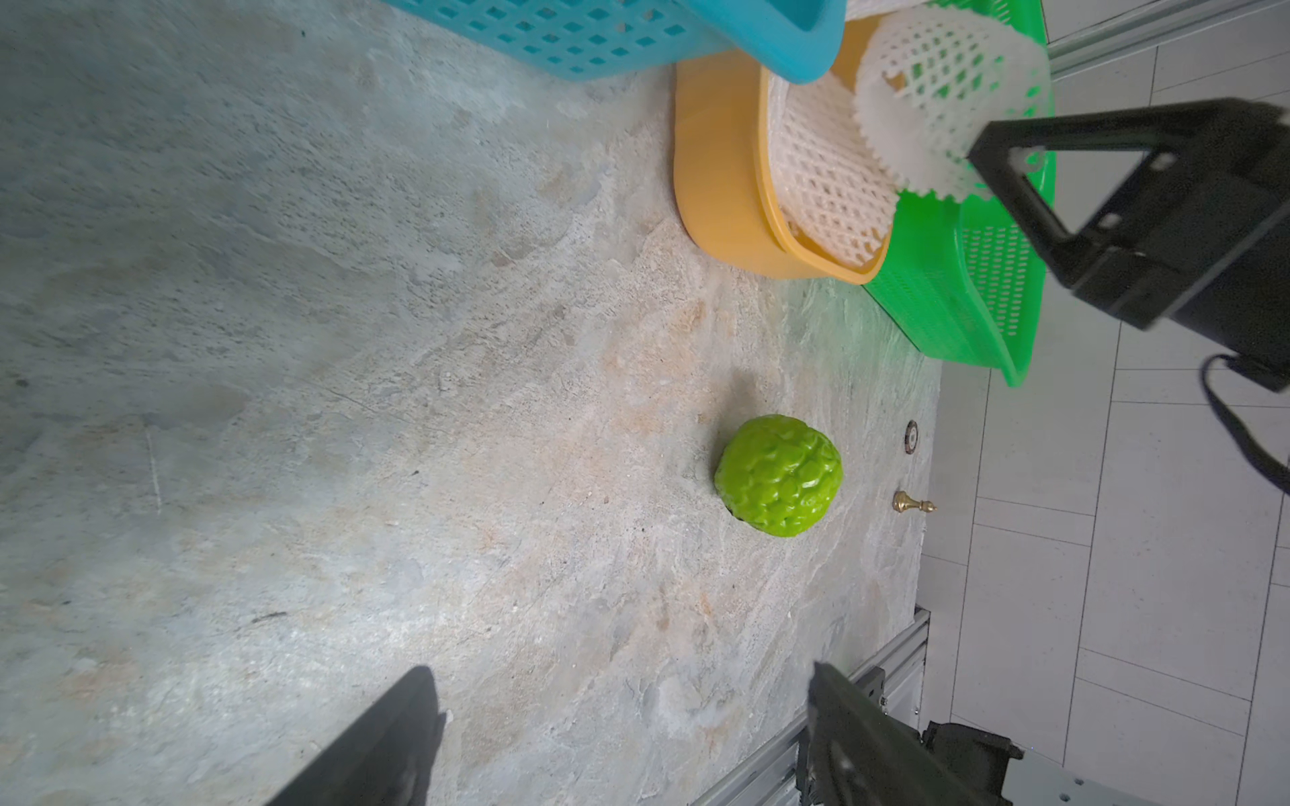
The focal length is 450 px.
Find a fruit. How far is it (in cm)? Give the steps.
Location: (777, 477)
Edge pixels: (751, 525), (805, 423)
Size in pixels = √((805 − 751)² + (525 − 423)²) = 115 px
Real size ≈ 6.5 cm
Depth = focal length × real size ÷ size in pixels = 450 × 6.5 ÷ 115 = 25.4 cm
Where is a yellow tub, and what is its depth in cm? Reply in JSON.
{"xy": [727, 203], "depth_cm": 22.1}
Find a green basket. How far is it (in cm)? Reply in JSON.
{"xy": [956, 287], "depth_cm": 32.4}
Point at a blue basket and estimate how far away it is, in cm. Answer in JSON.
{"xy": [584, 40], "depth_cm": 15.9}
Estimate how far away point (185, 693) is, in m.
0.135
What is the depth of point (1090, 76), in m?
0.567
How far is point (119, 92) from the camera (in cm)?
11.6
